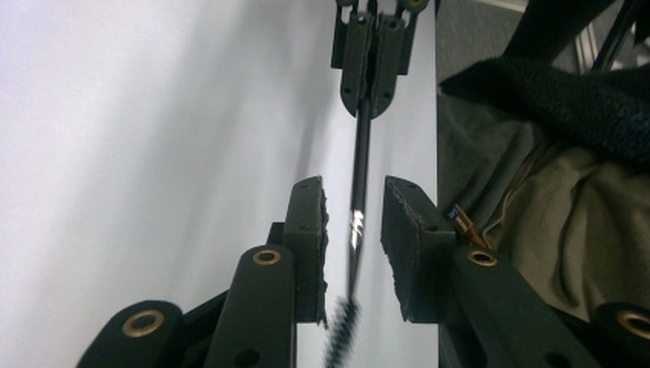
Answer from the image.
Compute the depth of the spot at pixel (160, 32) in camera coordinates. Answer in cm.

~20.7cm

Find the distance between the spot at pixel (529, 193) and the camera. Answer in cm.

~26.8cm

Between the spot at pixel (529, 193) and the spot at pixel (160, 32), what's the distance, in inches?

~11.6in

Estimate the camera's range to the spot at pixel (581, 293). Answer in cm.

~22.1cm

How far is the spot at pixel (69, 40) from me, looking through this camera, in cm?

~19.6cm

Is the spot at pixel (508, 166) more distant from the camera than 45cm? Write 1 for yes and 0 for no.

0

